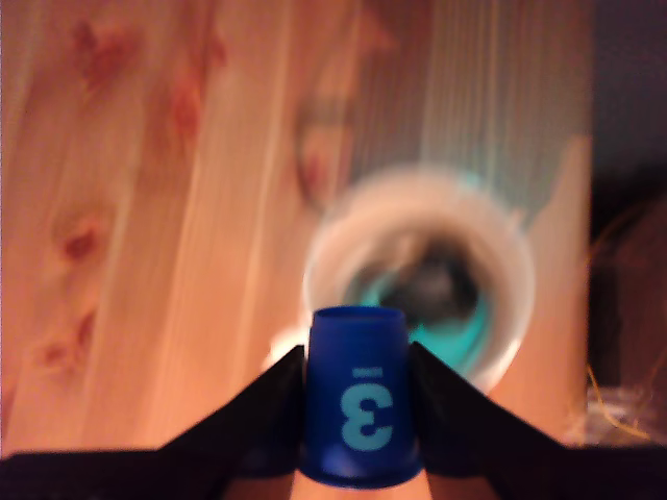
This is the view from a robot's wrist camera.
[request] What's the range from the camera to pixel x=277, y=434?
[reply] 9.2 centimetres
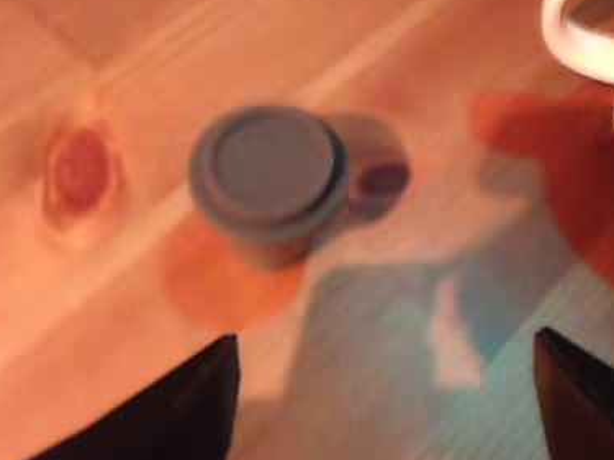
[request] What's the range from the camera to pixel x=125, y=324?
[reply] 19.0 centimetres
